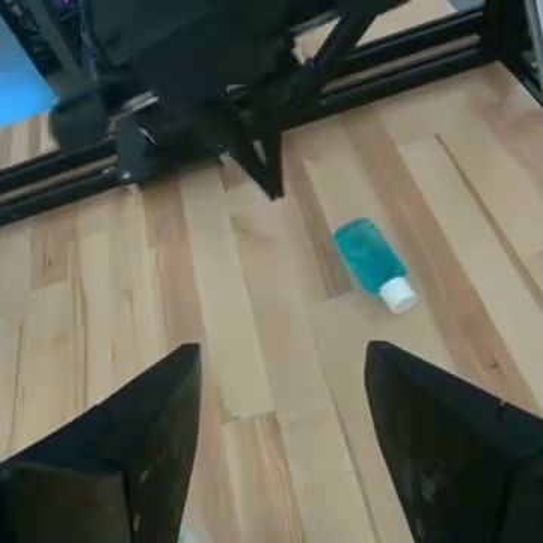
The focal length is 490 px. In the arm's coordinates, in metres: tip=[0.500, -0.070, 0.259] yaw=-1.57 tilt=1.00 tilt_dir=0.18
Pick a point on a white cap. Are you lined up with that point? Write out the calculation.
White cap: at (397, 293)
Spot straight below the gripper: (370, 533)
Offset right in the image ≈ 0.045 m
Offset up in the image ≈ 0.163 m
Image right, in the arm's axes = (cos(yaw), sin(yaw)) = (cos(-1.57), sin(-1.57)) = (0.001, -1.000)
Image up, in the arm's axes = (-sin(yaw), cos(yaw)) = (1.000, 0.001)
Move = offset right × image right + offset up × image up = 0.045 × (0.001, -1.000) + 0.163 × (1.000, 0.001) = (0.163, -0.045) m
Target = tip + move = (0.500, -0.070) + (0.163, -0.045) = (0.663, -0.115) m
Distance to move = √(0.163² + (-0.045)²) = 0.169 m
Lined up (within 0.02 m)? 0.169 ≥ 0.02, so no
